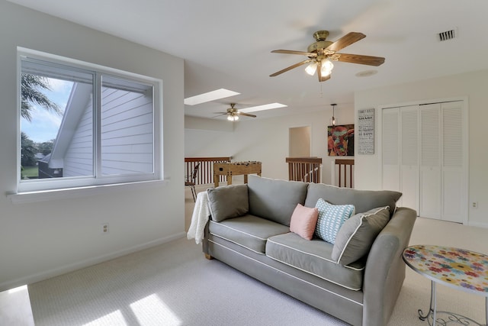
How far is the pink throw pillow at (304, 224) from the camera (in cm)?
206.1
